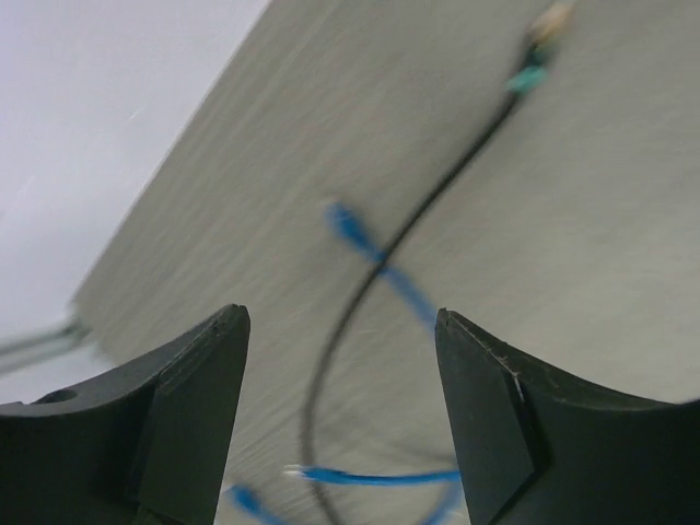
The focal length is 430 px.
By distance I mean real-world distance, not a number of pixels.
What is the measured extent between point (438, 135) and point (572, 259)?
0.109 m

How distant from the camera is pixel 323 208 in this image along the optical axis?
1.022ft

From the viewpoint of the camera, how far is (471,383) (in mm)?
109

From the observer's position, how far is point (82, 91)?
0.277 meters

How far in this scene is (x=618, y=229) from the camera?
232 millimetres

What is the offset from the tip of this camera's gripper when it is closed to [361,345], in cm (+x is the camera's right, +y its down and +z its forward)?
(1.1, 4.1, 16.7)

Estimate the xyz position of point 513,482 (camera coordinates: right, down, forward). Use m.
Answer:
(0.031, 0.042, 0.082)

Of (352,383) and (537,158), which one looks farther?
(352,383)

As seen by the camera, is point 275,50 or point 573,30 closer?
point 573,30

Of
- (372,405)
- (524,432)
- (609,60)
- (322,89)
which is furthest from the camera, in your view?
(372,405)

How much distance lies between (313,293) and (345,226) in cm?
6.0

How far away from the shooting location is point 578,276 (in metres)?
0.245

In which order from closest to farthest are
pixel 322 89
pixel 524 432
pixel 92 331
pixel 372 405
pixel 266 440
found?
pixel 524 432 < pixel 322 89 < pixel 372 405 < pixel 266 440 < pixel 92 331

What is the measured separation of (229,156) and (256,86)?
0.058 meters

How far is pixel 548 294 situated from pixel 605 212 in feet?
0.181

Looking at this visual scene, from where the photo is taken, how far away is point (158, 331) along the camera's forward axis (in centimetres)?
41.7

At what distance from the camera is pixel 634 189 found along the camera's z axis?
22.6 cm

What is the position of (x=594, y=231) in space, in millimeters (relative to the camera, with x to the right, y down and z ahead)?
(136, -19, 238)

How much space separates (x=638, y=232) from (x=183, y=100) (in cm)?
32.9

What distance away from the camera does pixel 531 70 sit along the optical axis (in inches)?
9.37

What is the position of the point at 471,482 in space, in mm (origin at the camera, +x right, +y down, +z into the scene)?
(31, 56, 109)

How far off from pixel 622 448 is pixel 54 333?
1.879ft

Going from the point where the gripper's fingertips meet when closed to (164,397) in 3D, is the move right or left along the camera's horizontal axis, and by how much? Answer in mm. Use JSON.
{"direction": "left", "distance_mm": 32}

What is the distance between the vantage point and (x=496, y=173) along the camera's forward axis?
25.5 cm

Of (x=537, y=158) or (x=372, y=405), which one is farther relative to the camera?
(x=372, y=405)

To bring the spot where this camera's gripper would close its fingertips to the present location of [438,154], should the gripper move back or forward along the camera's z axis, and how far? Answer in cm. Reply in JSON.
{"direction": "forward", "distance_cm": 11.9}

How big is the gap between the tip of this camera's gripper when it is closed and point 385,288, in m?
0.153
